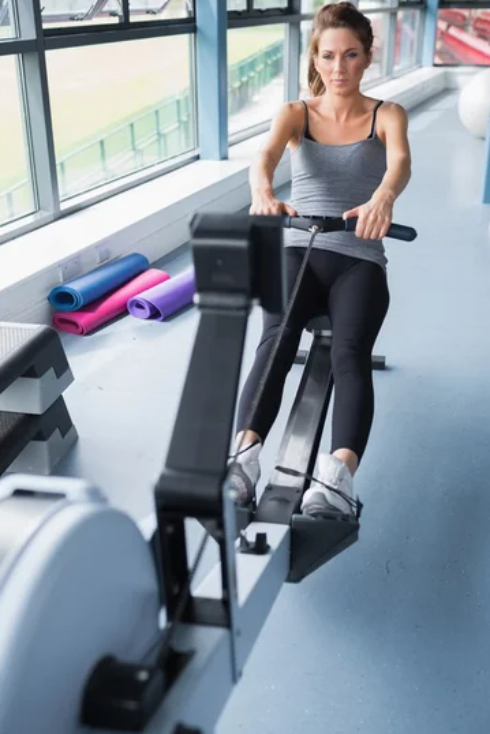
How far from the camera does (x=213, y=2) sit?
5.29 metres

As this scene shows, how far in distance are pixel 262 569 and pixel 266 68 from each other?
26.2ft

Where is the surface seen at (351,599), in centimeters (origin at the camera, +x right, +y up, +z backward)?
(26, -56, -191)

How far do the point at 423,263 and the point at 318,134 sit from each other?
2.18 m

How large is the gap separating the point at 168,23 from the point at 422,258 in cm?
227

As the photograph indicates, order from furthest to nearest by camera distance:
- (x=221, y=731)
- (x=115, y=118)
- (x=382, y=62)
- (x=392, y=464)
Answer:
(x=382, y=62) → (x=115, y=118) → (x=392, y=464) → (x=221, y=731)

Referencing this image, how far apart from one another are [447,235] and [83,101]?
3.28 metres

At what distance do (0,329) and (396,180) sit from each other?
1.29 meters

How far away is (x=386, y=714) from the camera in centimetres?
159

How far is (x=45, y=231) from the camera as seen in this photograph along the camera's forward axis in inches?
161

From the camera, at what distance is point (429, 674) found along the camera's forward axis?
1684mm

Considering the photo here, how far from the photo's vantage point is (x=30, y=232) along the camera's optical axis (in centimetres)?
408

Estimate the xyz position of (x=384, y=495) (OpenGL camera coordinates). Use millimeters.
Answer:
(410, -379, -2327)

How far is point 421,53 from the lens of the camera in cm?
1198

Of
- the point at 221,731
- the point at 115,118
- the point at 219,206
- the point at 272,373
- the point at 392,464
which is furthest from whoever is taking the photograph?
the point at 115,118

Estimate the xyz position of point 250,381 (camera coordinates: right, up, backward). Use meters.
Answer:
(0.01, -0.04, -2.10)

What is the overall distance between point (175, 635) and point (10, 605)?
1.14ft

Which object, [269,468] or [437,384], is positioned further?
[437,384]

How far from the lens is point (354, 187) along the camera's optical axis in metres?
2.33

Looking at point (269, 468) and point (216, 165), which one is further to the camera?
point (216, 165)

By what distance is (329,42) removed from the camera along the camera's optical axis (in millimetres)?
2184

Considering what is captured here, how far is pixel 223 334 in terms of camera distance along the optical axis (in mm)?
1044

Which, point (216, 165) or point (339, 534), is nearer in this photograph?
point (339, 534)
